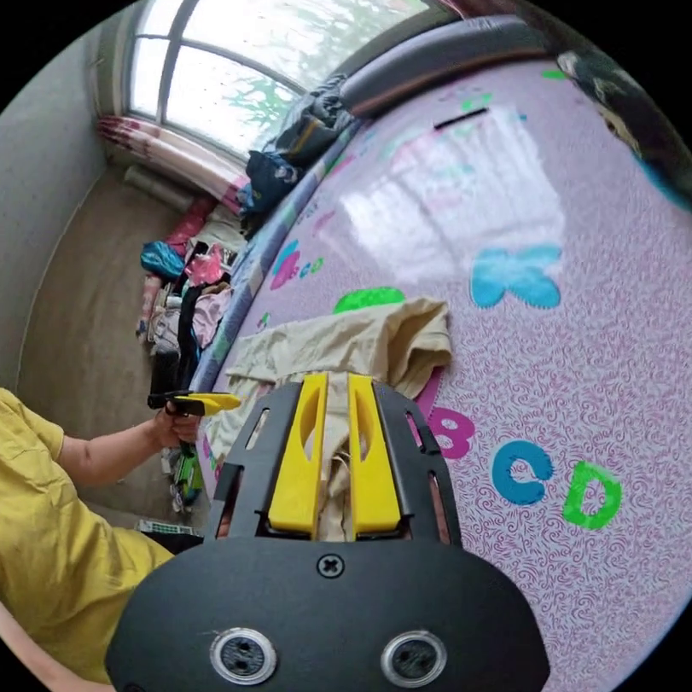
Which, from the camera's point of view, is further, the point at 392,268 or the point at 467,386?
the point at 392,268

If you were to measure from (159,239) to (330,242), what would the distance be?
125.43 inches

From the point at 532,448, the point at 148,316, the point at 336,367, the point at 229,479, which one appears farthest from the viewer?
the point at 148,316

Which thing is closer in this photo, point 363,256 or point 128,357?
point 363,256

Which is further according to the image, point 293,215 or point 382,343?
point 293,215

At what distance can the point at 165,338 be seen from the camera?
1706 mm

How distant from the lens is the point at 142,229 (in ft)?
7.370

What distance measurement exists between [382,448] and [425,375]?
0.174 meters

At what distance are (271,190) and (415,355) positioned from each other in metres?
1.321

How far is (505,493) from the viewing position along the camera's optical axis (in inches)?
5.47

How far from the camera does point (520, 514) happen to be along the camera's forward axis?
12.2 cm

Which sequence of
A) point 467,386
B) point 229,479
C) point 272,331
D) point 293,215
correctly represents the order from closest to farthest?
point 229,479
point 467,386
point 272,331
point 293,215

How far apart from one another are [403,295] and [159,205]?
12.308 feet

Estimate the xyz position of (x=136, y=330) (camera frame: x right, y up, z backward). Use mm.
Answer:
(-2465, 273, -2214)

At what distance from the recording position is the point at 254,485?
6.0 cm

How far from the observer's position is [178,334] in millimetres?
1107

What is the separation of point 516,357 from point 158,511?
4.361 meters

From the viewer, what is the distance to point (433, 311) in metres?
0.256

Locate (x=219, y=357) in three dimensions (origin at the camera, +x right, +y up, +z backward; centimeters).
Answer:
(-49.1, -3.3, -86.1)

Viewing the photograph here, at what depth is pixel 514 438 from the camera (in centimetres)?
15.5

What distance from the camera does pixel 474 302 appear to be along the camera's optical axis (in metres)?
0.234

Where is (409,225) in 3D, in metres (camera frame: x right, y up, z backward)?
(0.106, 0.199, -0.370)

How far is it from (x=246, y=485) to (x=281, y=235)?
103.4 cm
